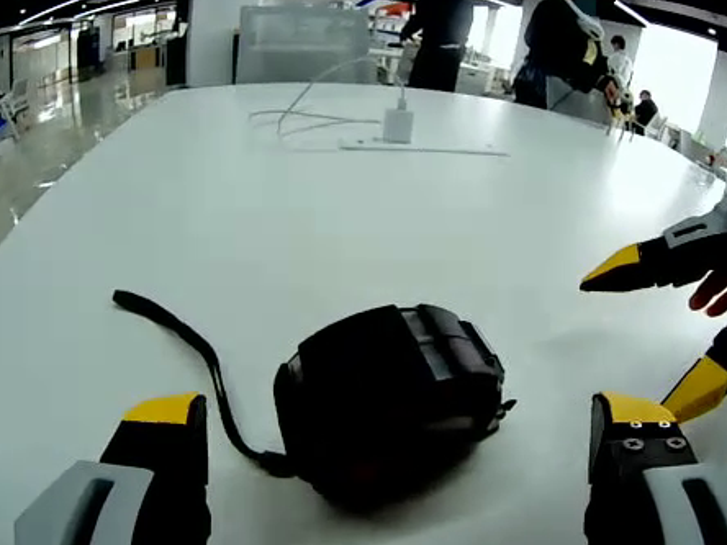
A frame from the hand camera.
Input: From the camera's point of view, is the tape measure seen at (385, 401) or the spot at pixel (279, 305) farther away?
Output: I'd go with the spot at pixel (279, 305).
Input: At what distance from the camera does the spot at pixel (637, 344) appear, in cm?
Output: Maybe 21.1 cm.
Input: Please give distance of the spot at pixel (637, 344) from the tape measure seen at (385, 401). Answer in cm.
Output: 24.2 cm or so.
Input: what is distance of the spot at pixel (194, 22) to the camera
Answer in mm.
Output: 3589 mm.
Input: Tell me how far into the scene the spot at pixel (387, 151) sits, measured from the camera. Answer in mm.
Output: 479 mm or so.
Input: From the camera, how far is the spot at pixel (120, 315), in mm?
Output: The depth is 203 mm.
